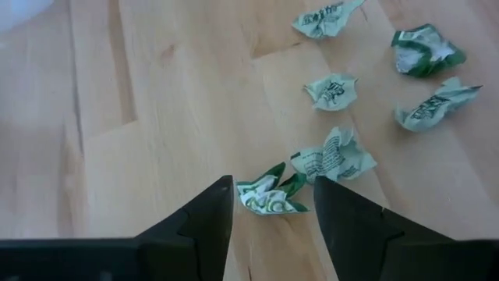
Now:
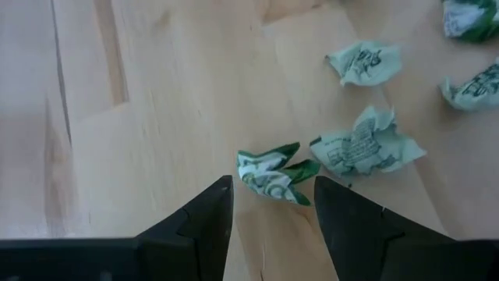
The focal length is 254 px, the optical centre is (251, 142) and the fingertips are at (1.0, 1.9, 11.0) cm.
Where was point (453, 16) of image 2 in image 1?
[402, 57]
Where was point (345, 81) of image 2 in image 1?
[315, 107]
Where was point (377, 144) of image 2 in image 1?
[342, 156]
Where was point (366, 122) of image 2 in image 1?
[332, 140]
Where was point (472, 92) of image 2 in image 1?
[417, 116]
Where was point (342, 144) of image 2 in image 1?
[316, 157]
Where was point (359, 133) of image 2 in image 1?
[328, 148]
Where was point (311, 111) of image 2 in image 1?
[291, 131]
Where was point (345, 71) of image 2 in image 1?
[318, 98]
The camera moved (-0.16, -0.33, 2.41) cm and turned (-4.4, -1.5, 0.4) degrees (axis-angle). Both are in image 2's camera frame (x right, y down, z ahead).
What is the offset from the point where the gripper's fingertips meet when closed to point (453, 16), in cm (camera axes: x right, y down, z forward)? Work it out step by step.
In image 1: (402, 57)
Lens distortion: small
Without the rotation = (402, 57) rotated by (4.4, 1.5, -0.4) degrees = (415, 32)
Parallax in x = 415 - 453 = -38 px
Pixels from centre = 415 - 251 = 164 px
Depth = (focal length * move right - pixels from centre * move ahead) / parallax = (254 * (-0.16) - 164 * 2.41) / (-38) = (-40.64 - 395.24) / (-38) = -435.88 / (-38) = 11.5 cm
Right of the camera ≈ 9.3 cm
Down from the camera ≈ -5.8 cm
Offset = (right, down, depth) - fingertips = (9.3, -5.8, 11.5) - (1.0, 1.9, 11.0) = (8.3, -7.7, 0.5) cm
Would the fingertips close on that exact spot? no
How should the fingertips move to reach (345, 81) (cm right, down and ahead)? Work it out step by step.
In image 1: (315, 107)
Lens distortion: small
Without the rotation = (315, 107) rotated by (4.4, 1.5, -0.4) degrees = (323, 86)
Parallax in x = 323 - 345 = -22 px
Pixels from centre = 323 - 251 = 72 px
Depth = (focal length * move right - pixels from centre * move ahead) / parallax = (254 * (-0.16) - 72 * 2.41) / (-22) = (-40.64 - 173.52) / (-22) = -214.16 / (-22) = 9.7 cm
Right of the camera = (x - centre x) * depth / focal length = (345 - 251) * 9.7 / 254 = 3.6 cm
Down from the camera = (y - centre y) * depth / focal length = (81 - 142) * 9.7 / 254 = -2.3 cm
Offset = (right, down, depth) - fingertips = (3.6, -2.3, 9.7) - (1.0, 1.9, 11.0) = (2.6, -4.2, -1.3) cm
Would the fingertips close on that exact spot? no
